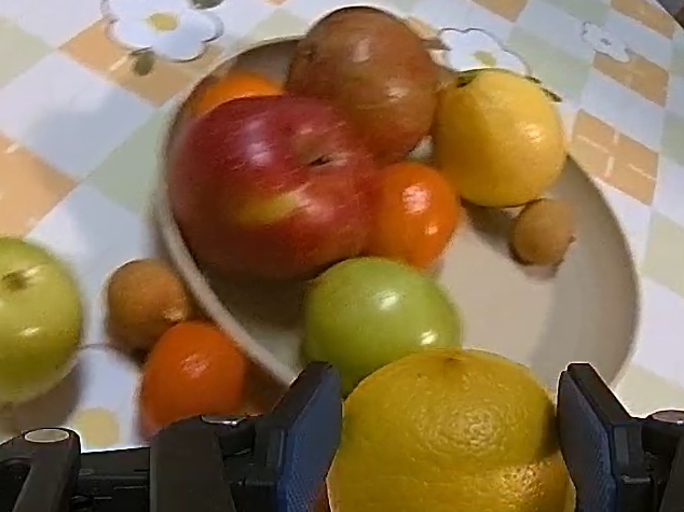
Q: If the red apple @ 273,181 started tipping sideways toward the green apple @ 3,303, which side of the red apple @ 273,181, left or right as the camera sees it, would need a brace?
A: left
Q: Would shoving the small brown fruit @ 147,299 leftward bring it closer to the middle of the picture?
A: no
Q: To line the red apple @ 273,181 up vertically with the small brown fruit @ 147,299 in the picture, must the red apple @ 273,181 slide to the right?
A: no
